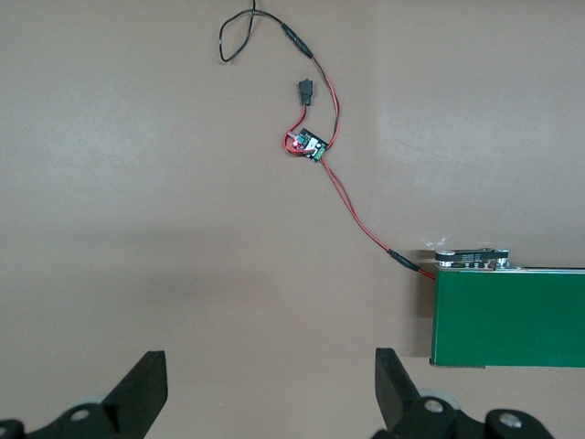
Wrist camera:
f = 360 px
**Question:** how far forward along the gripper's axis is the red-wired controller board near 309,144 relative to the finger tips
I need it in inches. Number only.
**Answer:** 16

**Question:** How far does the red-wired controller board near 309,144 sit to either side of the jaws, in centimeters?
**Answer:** 3 to the right

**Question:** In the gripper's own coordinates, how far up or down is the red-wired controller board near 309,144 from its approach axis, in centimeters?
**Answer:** 15 up

